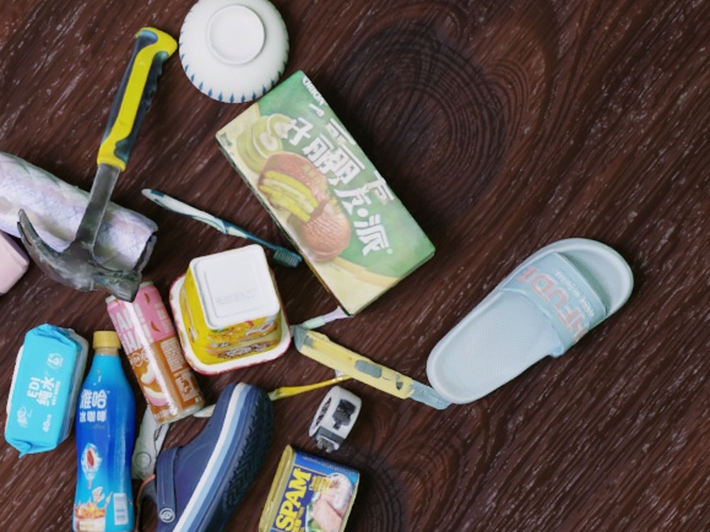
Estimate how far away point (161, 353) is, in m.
1.166
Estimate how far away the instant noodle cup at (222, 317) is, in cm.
115.3
